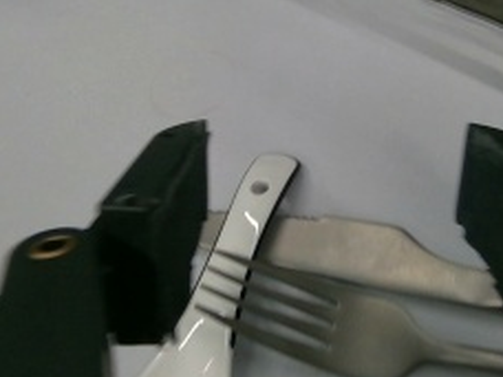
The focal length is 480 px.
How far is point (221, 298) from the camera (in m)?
0.138
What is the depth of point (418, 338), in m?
0.133
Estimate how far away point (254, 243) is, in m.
0.147
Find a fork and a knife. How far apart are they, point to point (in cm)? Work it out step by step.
Fork: at (369, 345), depth ≈ 13.4 cm
Knife: at (360, 252), depth ≈ 15.1 cm
Gap across the image ≈ 2.1 cm
Depth gap = 15.1 − 13.4 = 1.7 cm
Total distance = √(gap across the image² + depth gap²) = √(2.1² + 1.7²) = 2.7 cm
